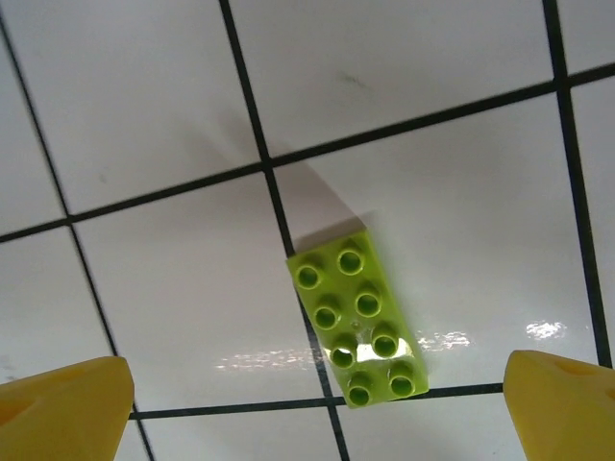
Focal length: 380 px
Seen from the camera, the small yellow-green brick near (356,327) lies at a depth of 5.5 in.
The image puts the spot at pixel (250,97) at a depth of 5.5 in.
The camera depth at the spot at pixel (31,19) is 6.2 in.
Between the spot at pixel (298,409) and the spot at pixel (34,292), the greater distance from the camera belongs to the spot at pixel (34,292).
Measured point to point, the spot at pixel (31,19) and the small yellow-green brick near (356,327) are 7.1 in apart.
